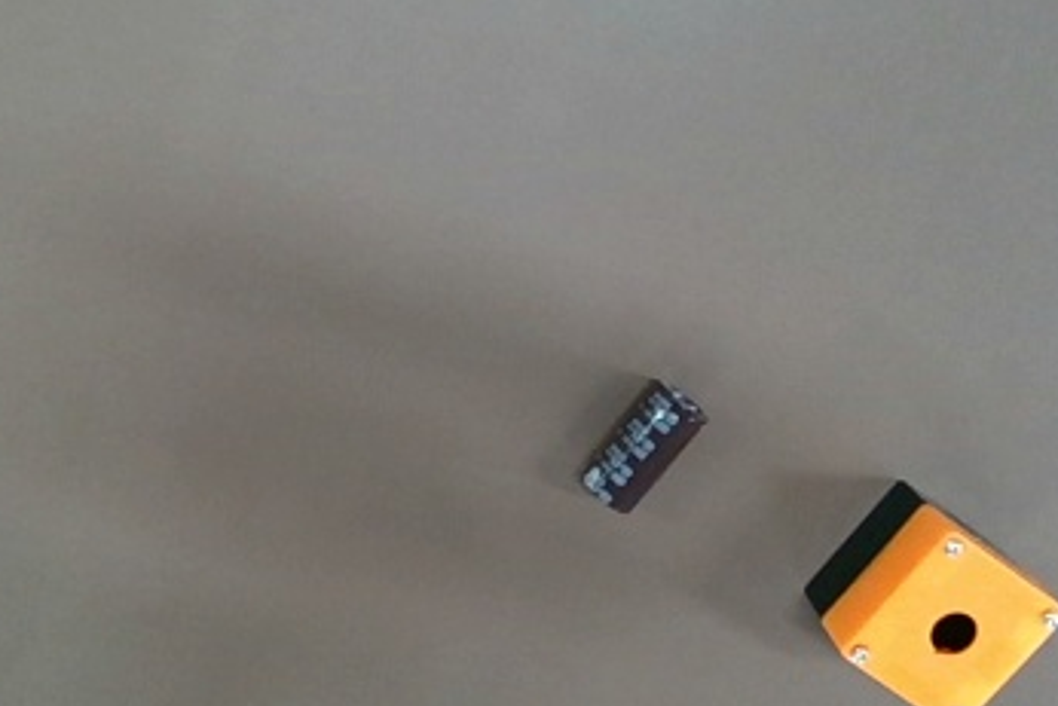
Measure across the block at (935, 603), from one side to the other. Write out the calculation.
True size: about 8.0 cm
Edge pixels: (874, 680), (986, 542)
Size in the image = sqrt((986 - 874)^2 + (680 - 542)^2) = 178 px
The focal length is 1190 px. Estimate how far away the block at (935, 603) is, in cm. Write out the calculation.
Distance from the camera = focal length * true size / size in the image = 1190 * 8.0 / 178 = 53.5 cm
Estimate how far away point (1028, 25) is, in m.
0.53
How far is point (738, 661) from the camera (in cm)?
61.1
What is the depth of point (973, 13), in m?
0.53
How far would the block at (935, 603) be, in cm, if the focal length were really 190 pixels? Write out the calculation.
Distance from the camera = focal length * true size / size in the image = 190 * 8.0 / 178 = 8.5 cm
